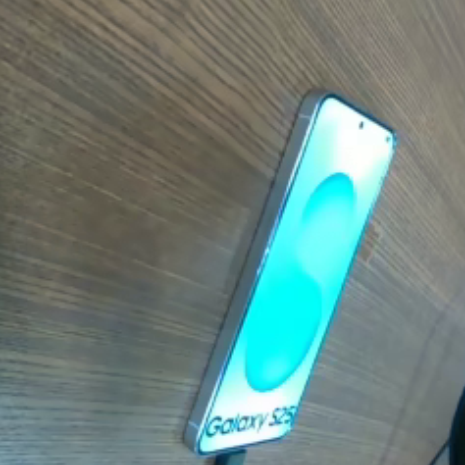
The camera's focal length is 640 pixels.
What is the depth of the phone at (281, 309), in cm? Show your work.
Physical size ≈ 14.4 cm
Edges: (232, 448), (354, 109)
Size in the image = √((354 − 232)² + (448 − 109)²) = 360 px
Distance from the camera = focal length × physical size ÷ size in the image = 640 × 14.4 ÷ 360 = 25.6 cm
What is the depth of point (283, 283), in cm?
24.7
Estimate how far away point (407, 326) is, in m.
0.387
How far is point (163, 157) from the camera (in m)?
0.190
